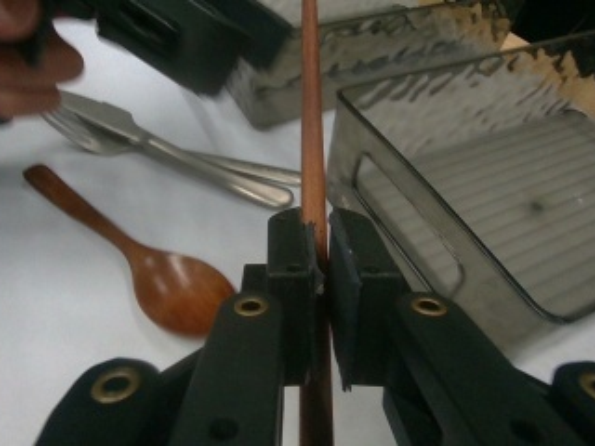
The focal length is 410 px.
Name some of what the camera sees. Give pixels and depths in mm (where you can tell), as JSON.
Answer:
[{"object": "fork", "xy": [99, 142], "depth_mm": 280}, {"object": "chopstick", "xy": [311, 121]}]

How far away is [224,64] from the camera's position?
0.384 feet

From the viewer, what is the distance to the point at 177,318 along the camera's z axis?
0.650 feet

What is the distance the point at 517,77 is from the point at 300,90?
0.508 ft

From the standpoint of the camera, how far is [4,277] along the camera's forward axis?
0.704 ft

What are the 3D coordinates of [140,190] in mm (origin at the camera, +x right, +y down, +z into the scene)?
(-105, -22, 263)

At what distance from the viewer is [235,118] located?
321 mm

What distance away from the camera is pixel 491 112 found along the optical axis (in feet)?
1.024

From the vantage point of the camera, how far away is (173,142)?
0.974 feet

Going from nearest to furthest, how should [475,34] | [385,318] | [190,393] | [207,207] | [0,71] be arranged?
1. [190,393]
2. [385,318]
3. [0,71]
4. [207,207]
5. [475,34]

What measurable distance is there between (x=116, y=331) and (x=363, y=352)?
0.165m

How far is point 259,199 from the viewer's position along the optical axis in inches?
10.28

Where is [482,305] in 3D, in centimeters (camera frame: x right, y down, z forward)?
(7.5, 3.4, 16.8)

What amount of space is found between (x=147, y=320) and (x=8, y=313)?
7.3 cm

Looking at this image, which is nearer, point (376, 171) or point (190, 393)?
point (190, 393)

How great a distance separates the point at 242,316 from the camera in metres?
0.068

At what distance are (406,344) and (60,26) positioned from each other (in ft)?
1.546

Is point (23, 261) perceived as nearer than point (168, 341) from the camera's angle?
No
